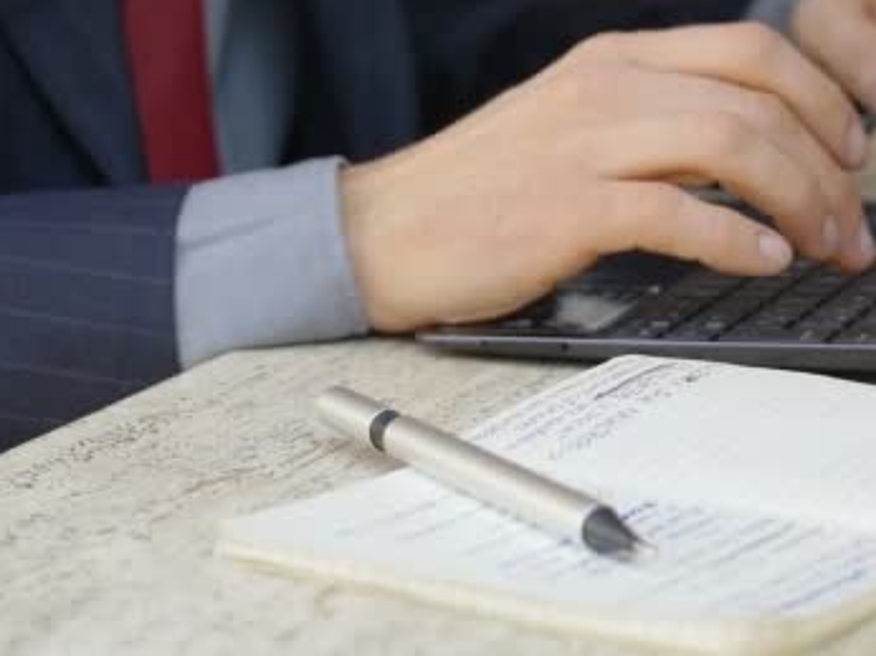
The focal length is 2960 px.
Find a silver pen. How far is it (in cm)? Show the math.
Location: (479, 472)
Edge pixels: (315, 401), (644, 545)
Apparent size = √((644 - 315)² + (545 - 401)²) = 359 px
Real size ≈ 7.4 cm
Distance from the camera = focal length · real size / apparent size = 2960 · 7.4 / 359 = 61.0 cm
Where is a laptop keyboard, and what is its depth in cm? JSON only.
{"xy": [864, 302], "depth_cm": 74.3}
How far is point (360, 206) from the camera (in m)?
0.77
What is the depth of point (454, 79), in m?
1.08
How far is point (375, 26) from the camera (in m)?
1.00
